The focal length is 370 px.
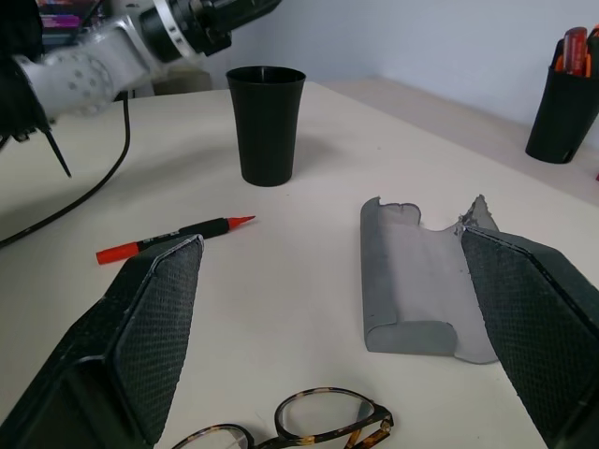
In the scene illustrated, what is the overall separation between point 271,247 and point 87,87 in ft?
0.662

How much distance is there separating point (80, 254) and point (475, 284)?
0.309 m

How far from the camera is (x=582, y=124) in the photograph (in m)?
0.476

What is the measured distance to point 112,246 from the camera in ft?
1.036

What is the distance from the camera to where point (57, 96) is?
0.292 m

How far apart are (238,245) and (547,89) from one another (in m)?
0.456

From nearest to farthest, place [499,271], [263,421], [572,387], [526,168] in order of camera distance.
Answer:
[572,387] < [499,271] < [263,421] < [526,168]

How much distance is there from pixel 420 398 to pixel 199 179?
1.021ft

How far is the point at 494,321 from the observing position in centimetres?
8.4

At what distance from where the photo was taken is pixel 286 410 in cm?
20.1

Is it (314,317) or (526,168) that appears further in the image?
(526,168)

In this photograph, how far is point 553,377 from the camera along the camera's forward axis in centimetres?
6.5

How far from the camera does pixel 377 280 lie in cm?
25.0

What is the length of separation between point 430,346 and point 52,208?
358 millimetres

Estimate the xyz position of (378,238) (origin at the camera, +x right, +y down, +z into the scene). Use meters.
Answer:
(0.063, 0.011, 0.287)

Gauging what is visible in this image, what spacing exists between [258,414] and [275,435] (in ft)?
0.047

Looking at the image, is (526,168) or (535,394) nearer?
(535,394)

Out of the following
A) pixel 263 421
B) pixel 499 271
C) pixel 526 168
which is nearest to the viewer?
pixel 499 271

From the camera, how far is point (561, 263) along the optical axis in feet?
0.230

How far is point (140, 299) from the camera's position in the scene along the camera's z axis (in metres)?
0.064

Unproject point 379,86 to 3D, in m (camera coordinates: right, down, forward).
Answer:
(0.178, -0.298, 0.796)

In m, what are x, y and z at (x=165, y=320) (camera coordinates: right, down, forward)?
(-0.026, 0.019, 0.073)

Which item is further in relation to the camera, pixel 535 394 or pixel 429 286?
pixel 429 286
